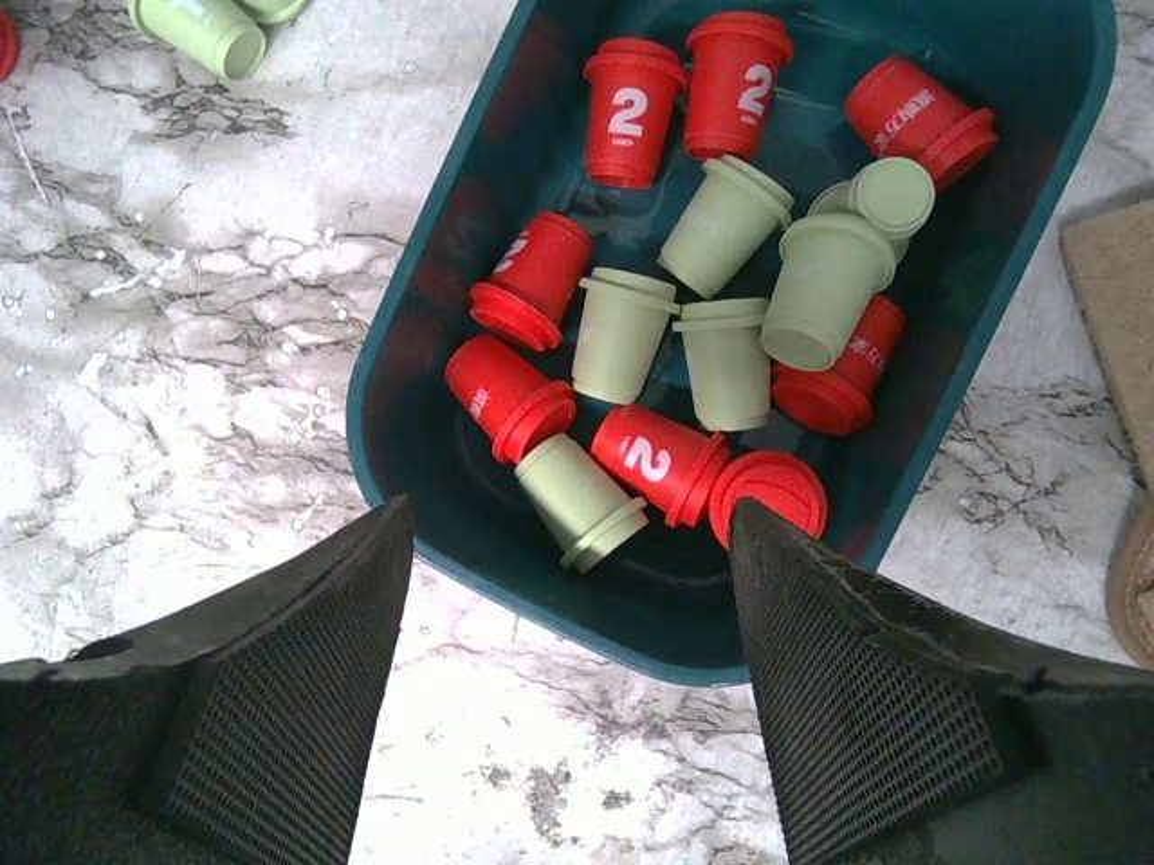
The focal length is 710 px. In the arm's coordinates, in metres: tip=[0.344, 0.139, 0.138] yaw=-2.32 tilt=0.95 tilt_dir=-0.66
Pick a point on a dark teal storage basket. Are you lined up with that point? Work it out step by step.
Dark teal storage basket: at (388, 361)
Spot straight below the gripper: (597, 507)
Error right in the image ≈ -0.063 m
Error up in the image ≈ 0.046 m
Image right, in the arm's axes = (cos(yaw), sin(yaw)) = (cos(-2.32), sin(-2.32)) = (-0.681, -0.732)
Image up, in the arm's axes = (-sin(yaw), cos(yaw)) = (0.732, -0.681)
Move = error right × image right + error up × image up = -0.063 × (-0.681, -0.732) + 0.046 × (0.732, -0.681) = (0.077, 0.015) m
New position = tip + move = (0.344, 0.139) + (0.077, 0.015) = (0.421, 0.154) m
Length of the move = √(0.077² + 0.015²) = 0.078 m
Lined up (within 0.02 m)? 0.078 ≥ 0.02, so no
